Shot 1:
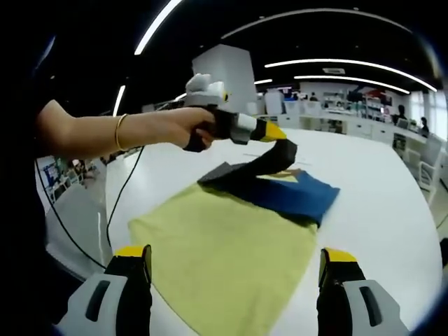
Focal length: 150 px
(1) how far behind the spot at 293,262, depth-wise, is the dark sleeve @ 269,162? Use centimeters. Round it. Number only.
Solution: 10
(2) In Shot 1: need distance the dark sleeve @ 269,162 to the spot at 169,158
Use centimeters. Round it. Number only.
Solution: 67
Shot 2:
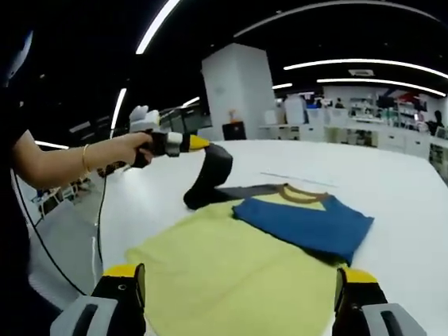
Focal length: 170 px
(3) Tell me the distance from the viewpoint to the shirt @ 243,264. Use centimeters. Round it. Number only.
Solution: 23
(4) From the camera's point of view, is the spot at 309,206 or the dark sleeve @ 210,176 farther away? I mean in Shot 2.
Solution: dark sleeve @ 210,176
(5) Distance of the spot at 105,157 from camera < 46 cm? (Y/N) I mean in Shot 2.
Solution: Y
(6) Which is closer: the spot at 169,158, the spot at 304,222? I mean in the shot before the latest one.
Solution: spot at 304,222
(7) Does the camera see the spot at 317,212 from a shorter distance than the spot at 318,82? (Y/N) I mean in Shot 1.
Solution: Y
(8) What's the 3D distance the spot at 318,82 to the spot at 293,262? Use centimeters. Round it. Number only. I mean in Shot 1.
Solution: 743
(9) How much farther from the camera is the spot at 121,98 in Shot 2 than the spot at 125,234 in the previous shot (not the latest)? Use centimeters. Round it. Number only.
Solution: 362
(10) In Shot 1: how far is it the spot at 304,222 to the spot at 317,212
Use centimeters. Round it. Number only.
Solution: 3
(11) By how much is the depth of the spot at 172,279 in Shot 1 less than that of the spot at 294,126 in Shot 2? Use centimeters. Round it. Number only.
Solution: 218
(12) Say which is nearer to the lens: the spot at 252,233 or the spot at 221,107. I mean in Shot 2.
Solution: spot at 252,233
